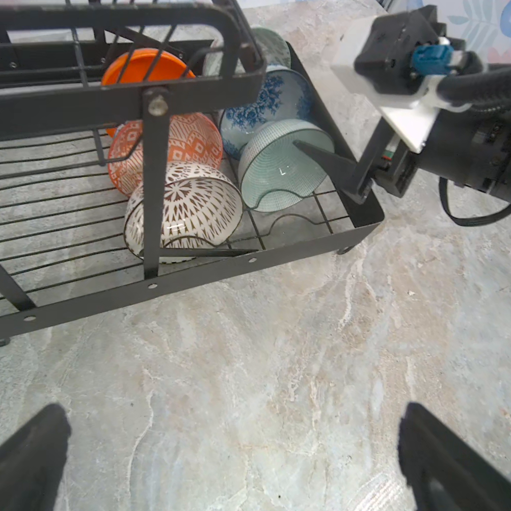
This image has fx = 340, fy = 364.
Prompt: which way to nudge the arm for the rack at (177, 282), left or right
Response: Aligning the TCP with the rack at (177, 282) requires a shift to the left.

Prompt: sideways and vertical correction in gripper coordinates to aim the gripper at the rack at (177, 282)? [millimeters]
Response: Aligning the claw with the rack at (177, 282) in the tool frame takes 53 millimeters to the left and 111 millimeters down.

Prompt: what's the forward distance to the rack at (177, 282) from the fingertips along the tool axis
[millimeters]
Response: Ignoring sideways offset, the rack at (177, 282) is ahead of the fingertips along the tool axis by 218 millimeters.

